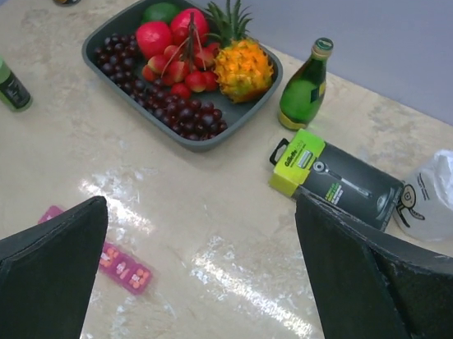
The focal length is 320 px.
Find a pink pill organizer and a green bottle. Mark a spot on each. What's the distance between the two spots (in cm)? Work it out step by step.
Pink pill organizer: at (130, 273), depth ≈ 47.6 cm
Green bottle: at (304, 93), depth ≈ 51.3 cm
Gap across the image ≈ 38.5 cm
Depth gap = 51.3 - 47.6 = 3.7 cm
Distance = sqrt(gap across the image^2 + depth gap^2) = sqrt(38.5^2 + 3.7^2) = 38.7 cm
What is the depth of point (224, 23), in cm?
57.7
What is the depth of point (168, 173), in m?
0.566
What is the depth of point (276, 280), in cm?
48.7
